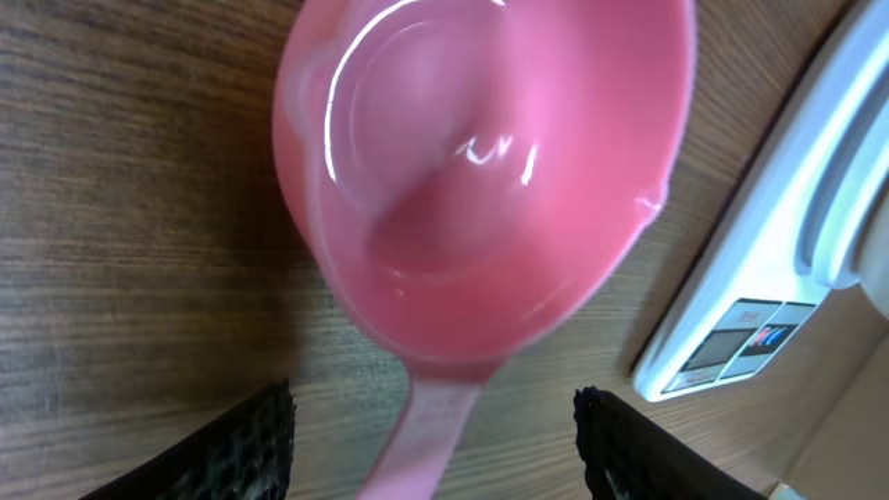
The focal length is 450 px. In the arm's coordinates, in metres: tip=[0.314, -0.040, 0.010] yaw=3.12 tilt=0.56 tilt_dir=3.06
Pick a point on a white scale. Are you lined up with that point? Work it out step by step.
White scale: at (782, 252)
Where the gripper would land: (440, 410)
Gap right in the picture ≈ 0.172 m
Gap up in the picture ≈ -0.011 m (measured in the arm's xy plane; from this camera angle, the point appears above the landing spot)
Picture right, in the arm's axes = (cos(yaw), sin(yaw)) = (cos(3.12), sin(3.12)) = (-1.000, 0.022)
Picture up, in the arm's axes = (-sin(yaw), cos(yaw)) = (-0.022, -1.000)
Move = gap right · picture right + gap up · picture up = 0.172 · (-1.000, 0.022) + (-0.011) · (-0.022, -1.000) = (-0.172, 0.015) m
Target = tip + move = (0.314, -0.040) + (-0.172, 0.015) = (0.142, -0.025) m
Length of the move = √((-0.172)² + 0.015²) = 0.173 m
Lined up (within 0.02 m)? 0.173 ≥ 0.02, so no
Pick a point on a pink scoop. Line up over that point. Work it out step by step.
Pink scoop: at (479, 115)
Where the gripper would land: (440, 410)
Gap right in the picture ≈ 0.021 m
Gap up in the picture ≈ 0.056 m
Picture right, in the arm's axes = (cos(yaw), sin(yaw)) = (cos(3.12), sin(3.12)) = (-1.000, 0.022)
Picture up, in the arm's axes = (-sin(yaw), cos(yaw)) = (-0.022, -1.000)
Move = gap right · picture right + gap up · picture up = 0.021 · (-1.000, 0.022) + 0.056 · (-0.022, -1.000) = (-0.022, -0.056) m
Target = tip + move = (0.314, -0.040) + (-0.022, -0.056) = (0.292, -0.096) m
Length of the move = √((-0.022)² + (-0.056)²) = 0.060 m
Lined up before moving (within 0.02 m)? 0.060 ≥ 0.02, so no
